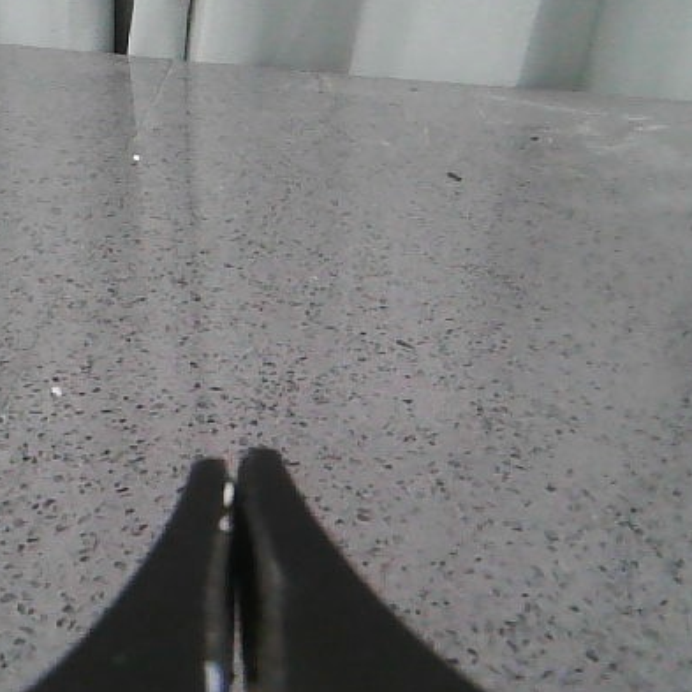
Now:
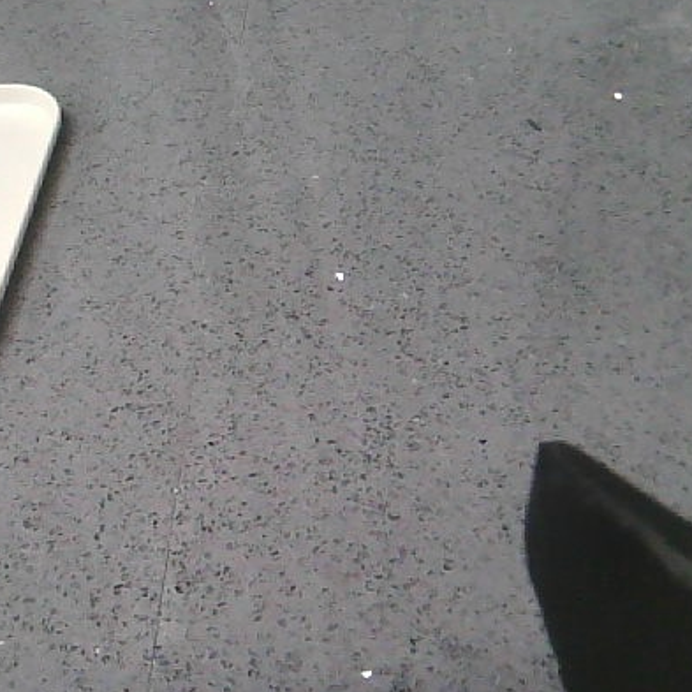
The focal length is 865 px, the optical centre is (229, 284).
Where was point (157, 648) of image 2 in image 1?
out of view
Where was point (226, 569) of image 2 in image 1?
[48, 502]
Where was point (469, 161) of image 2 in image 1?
[387, 192]
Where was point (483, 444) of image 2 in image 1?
[408, 404]
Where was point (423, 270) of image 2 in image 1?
[337, 261]
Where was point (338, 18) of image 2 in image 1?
[255, 95]
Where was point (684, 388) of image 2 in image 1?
[644, 374]
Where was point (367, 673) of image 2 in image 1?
hidden
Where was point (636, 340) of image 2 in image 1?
[583, 333]
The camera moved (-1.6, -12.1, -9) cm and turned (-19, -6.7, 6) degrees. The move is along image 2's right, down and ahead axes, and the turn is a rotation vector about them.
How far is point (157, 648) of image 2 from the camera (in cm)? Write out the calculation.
Same point in image 1: out of view, so can't triangulate
Depth by eye ≈ 30.1 cm
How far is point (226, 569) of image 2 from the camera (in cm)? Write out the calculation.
Same point in image 1: (48, 502)
Lens distortion: small
With the camera's turn undone = (48, 502) rotated by (19, 6.7, -6) degrees = (164, 221)
Disparity in y = 221 − 569 = -348 px
Pixels from centre = 221 − 284 = -63 px
Depth = (focal length × move down − pixels from centre × move ahead) / disparity = (865 × (-12.1) − (-63) × (-9)) / (-348) = (-10466.5 − 567) / (-348) = -11033.5 / (-348) = 31.7 cm
